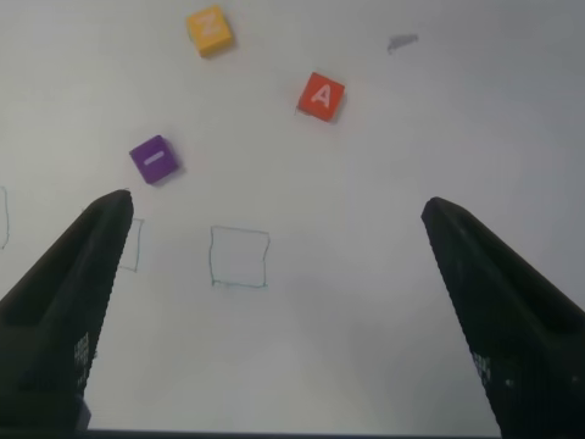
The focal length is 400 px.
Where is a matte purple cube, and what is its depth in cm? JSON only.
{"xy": [154, 157], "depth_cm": 32.1}
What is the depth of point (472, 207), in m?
0.35
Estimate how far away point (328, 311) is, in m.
0.34
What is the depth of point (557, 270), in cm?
34.8
